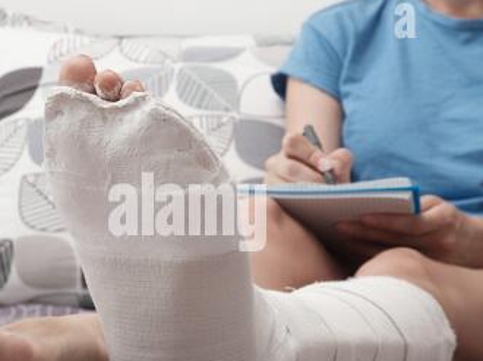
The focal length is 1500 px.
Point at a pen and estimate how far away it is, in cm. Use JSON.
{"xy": [318, 145], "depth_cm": 175.7}
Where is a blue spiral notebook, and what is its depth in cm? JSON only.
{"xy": [341, 200], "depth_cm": 151.2}
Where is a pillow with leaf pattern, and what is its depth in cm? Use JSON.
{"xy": [15, 130], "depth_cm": 207.2}
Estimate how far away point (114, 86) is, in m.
1.230
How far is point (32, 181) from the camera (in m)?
2.024
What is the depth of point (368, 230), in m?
1.582
